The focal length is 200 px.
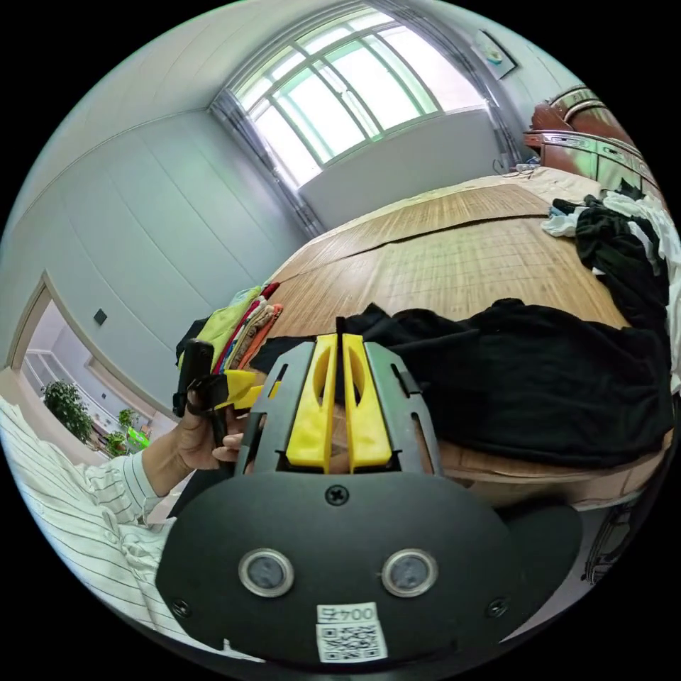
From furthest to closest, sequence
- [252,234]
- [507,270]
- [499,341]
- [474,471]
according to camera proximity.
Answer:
[252,234] → [507,270] → [499,341] → [474,471]

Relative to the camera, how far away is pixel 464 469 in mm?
210

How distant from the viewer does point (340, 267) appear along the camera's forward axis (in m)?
0.927

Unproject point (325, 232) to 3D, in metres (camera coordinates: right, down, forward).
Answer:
(-0.237, -1.551, 2.445)

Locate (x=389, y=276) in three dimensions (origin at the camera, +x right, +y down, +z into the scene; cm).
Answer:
(16.1, -24.1, 64.7)

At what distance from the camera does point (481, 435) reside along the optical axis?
0.218 m

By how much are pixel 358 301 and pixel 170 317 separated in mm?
1873

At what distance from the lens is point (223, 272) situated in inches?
72.28

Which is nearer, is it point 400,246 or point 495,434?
point 495,434

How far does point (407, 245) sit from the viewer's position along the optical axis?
2.464ft

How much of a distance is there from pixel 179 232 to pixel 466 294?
94.57 inches

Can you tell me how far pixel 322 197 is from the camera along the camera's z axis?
207.1 centimetres

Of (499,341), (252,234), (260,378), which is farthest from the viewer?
(252,234)

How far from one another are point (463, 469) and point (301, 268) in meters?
1.343

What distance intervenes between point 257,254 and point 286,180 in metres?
1.154

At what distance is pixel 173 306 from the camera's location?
1469 mm

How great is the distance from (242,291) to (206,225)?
111.9 centimetres

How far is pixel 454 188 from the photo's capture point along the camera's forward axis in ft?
3.592

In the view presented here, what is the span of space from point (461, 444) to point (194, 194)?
2.787 metres

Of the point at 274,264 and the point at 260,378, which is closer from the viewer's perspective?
the point at 260,378

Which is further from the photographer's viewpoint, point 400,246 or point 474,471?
point 400,246

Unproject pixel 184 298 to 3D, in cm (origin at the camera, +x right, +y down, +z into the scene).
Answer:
(-153.8, -47.3, 154.9)

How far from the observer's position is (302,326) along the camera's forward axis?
0.714m
